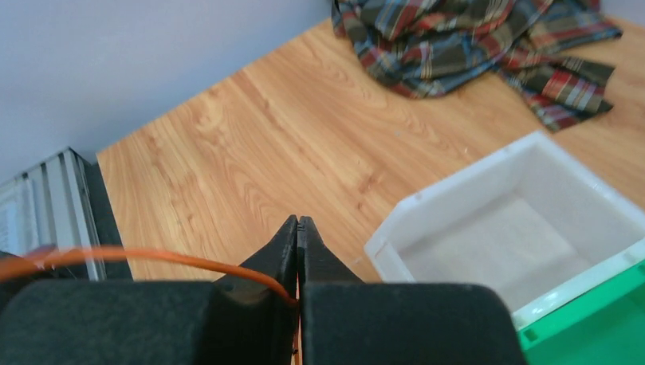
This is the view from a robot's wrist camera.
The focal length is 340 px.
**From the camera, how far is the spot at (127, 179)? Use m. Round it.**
roughly 0.48 m

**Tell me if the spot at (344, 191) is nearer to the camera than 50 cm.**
yes

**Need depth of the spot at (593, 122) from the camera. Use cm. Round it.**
roughly 39 cm

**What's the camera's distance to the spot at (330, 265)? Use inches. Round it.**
roughly 4 in

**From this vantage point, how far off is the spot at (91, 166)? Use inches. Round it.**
roughly 21 in

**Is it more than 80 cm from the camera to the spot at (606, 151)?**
no

